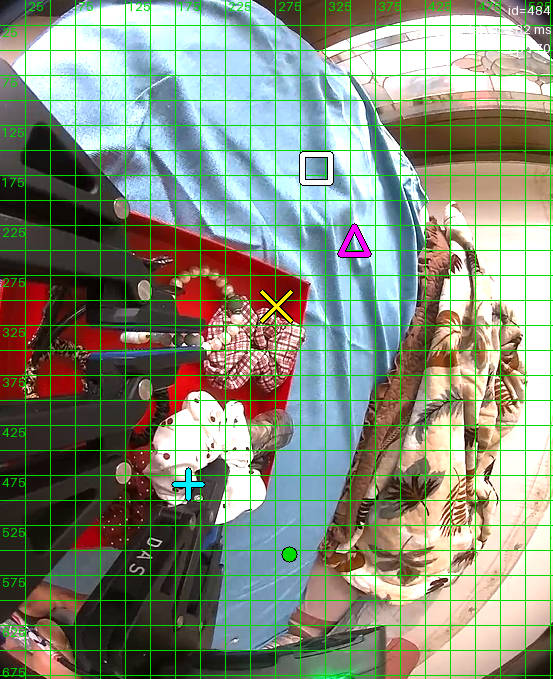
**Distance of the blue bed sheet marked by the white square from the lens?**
276 millimetres

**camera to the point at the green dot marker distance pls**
378 millimetres

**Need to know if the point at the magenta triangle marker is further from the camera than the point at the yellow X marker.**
Yes

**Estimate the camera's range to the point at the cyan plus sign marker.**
128 millimetres

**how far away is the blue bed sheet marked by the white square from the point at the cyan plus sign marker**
340 millimetres

